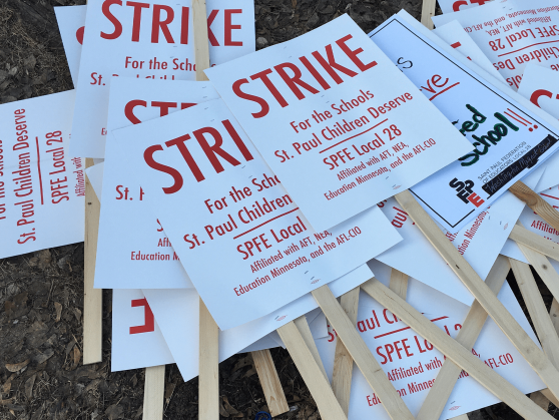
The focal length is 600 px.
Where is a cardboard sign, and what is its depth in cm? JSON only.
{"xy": [236, 216], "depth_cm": 129.7}
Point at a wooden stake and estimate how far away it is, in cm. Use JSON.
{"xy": [92, 293], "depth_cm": 139.5}
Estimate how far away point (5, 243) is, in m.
1.443
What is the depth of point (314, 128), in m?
1.385
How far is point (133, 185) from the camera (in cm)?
131.8
